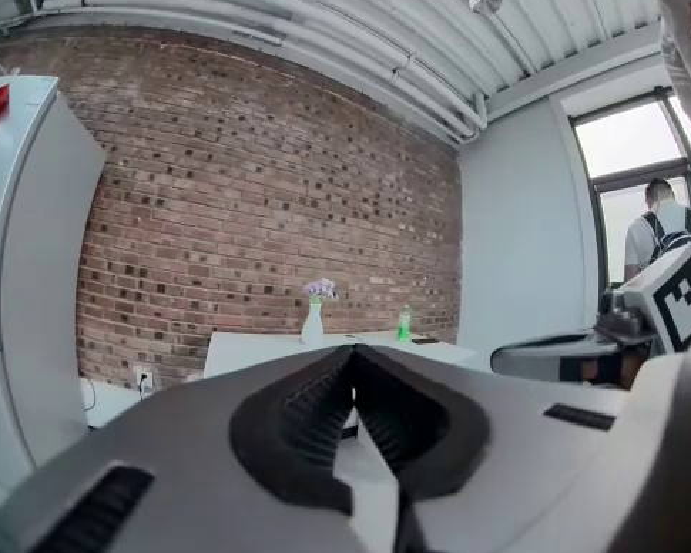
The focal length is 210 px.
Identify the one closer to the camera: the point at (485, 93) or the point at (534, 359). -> the point at (534, 359)
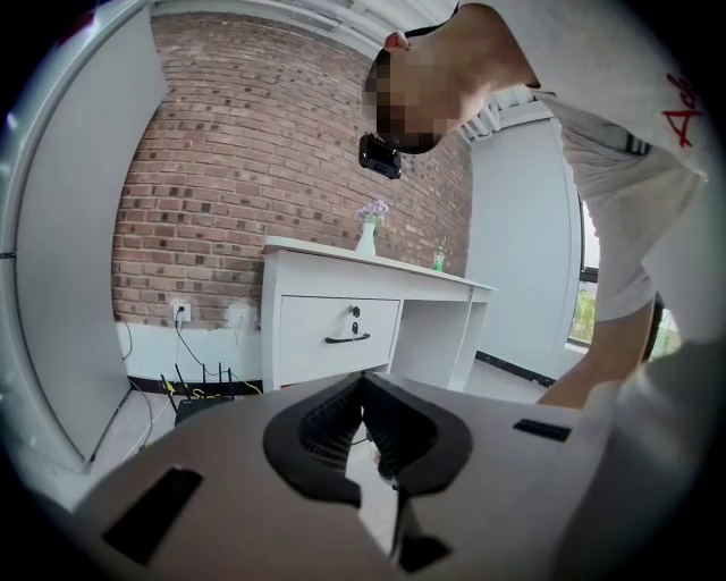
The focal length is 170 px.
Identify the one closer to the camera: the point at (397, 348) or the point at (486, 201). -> the point at (397, 348)
